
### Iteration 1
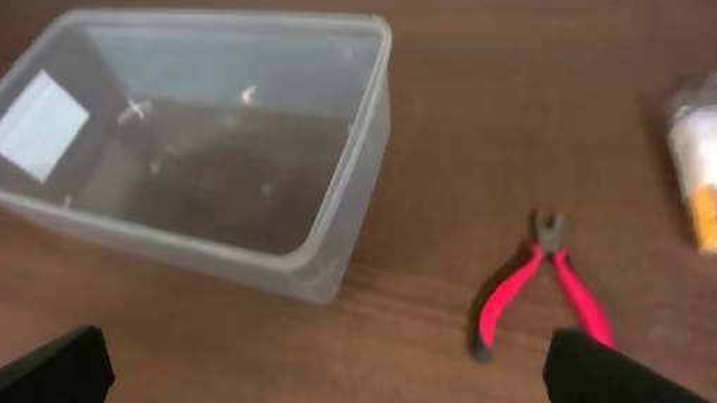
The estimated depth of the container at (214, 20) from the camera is 33.9 centimeters.
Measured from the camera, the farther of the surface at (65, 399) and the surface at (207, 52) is the surface at (207, 52).
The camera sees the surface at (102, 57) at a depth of 41.4 centimeters.

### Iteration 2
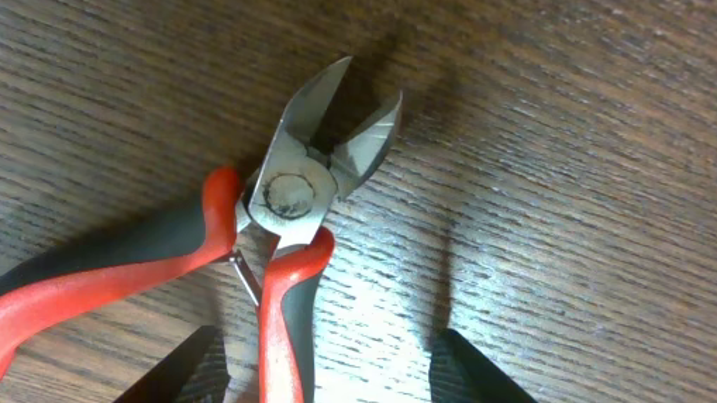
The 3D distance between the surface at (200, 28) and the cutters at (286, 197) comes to 3.0 centimeters.
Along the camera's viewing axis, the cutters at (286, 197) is 7.3 centimeters out.
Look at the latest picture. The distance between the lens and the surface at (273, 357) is 8.8 centimeters.
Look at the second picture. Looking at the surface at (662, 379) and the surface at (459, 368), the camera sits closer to the surface at (459, 368).
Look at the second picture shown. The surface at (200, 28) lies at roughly 6.8 centimeters from the camera.
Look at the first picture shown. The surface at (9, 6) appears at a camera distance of 62.7 centimeters.
